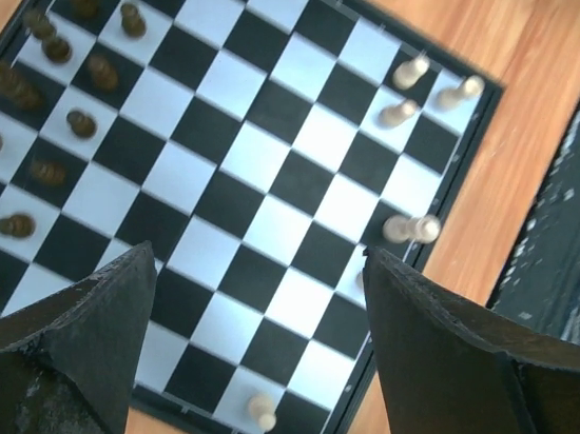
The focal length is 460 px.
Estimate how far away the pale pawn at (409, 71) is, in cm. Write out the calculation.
Physical size ≈ 2.6 cm
Opposite edges: (395, 85), (424, 57)
Size in pixels = √((424 - 395)² + (85 - 57)²) = 40 px
Depth = focal length · physical size / size in pixels = 460 · 2.6 / 40 = 29.9 cm
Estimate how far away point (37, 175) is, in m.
0.261
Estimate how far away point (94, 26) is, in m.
0.291
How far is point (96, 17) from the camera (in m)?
0.292
